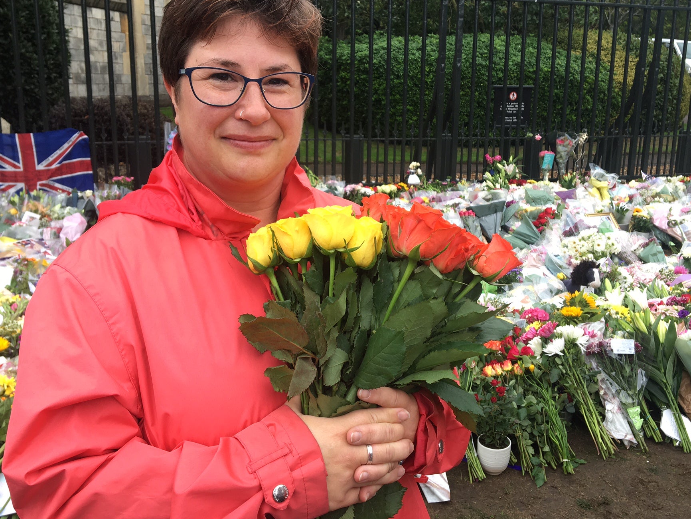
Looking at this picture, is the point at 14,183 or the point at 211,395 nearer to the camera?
the point at 211,395

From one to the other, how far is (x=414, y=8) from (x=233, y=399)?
18557 mm

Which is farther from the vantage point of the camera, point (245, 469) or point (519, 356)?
point (519, 356)

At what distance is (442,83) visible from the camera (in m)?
6.98

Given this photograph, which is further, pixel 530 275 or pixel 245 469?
pixel 530 275

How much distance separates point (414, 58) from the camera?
1371 centimetres

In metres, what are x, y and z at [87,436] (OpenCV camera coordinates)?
(-0.41, 0.28, 1.02)

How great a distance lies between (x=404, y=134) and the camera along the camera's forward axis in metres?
7.02

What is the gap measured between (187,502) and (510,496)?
2102 mm

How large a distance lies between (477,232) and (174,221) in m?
3.93

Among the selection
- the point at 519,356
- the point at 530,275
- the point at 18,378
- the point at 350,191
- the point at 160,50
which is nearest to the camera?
the point at 18,378

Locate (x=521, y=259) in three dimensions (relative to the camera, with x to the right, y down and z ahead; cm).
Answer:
(122, 0, 434)

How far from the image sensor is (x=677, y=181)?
21.1 feet

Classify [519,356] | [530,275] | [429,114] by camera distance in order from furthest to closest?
[429,114]
[530,275]
[519,356]

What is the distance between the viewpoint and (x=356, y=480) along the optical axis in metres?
1.12

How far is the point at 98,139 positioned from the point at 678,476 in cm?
1034

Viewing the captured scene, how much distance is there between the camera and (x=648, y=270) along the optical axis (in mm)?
4162

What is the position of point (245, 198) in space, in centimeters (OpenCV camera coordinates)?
(-22, -14, 140)

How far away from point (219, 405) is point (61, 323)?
0.99ft

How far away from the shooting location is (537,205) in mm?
5373

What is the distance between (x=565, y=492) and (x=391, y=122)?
12.4 m

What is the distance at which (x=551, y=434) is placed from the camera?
2.94 metres

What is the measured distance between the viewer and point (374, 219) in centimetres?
119
